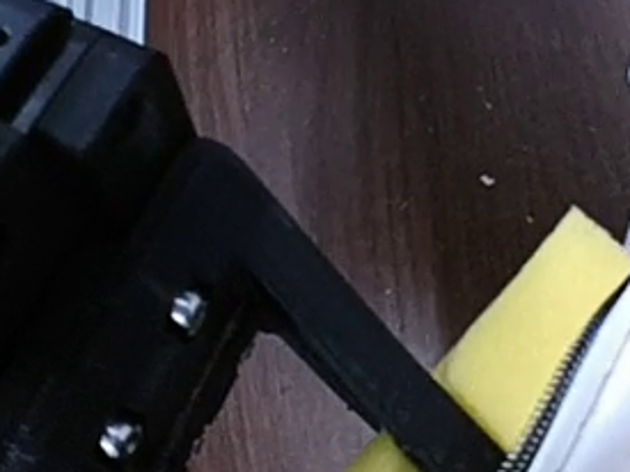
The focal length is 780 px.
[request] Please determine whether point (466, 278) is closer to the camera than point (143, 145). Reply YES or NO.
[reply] NO.
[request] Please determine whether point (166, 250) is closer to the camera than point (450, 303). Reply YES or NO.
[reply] YES.
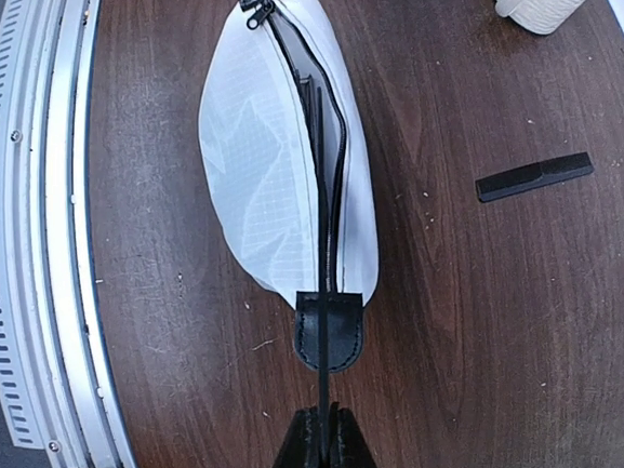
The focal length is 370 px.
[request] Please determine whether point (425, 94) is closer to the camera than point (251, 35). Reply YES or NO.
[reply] NO.
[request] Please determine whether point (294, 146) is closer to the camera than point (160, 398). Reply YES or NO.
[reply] YES.
